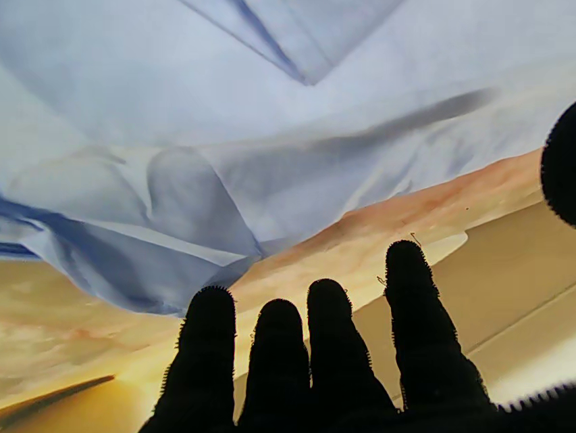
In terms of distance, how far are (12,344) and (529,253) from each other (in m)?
0.32

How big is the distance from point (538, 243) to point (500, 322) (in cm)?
7.6

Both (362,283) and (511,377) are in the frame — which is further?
(362,283)

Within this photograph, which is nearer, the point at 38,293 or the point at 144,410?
the point at 38,293

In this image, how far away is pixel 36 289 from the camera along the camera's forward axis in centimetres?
16.8

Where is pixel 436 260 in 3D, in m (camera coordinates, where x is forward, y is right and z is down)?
(0.269, 0.114, 0.033)

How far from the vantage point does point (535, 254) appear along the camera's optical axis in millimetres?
253

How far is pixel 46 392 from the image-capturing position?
0.28 metres

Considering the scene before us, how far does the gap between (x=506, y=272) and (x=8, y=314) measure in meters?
0.29

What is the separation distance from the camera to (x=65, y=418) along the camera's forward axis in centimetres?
25.8

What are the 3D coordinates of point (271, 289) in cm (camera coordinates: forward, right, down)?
(24.3, -1.0, 4.7)

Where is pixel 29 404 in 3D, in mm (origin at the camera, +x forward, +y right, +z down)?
(280, -175, 129)

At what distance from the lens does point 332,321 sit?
0.11m

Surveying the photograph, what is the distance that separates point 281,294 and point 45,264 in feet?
0.45

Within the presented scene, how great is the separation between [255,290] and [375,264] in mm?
89

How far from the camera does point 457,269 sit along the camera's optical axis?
10.26 inches

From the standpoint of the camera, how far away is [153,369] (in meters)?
0.28

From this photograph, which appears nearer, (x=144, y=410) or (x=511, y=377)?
(x=511, y=377)

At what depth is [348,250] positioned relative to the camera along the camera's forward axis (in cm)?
23.0

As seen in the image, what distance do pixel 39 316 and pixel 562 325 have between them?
0.971ft

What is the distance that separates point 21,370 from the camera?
237 millimetres
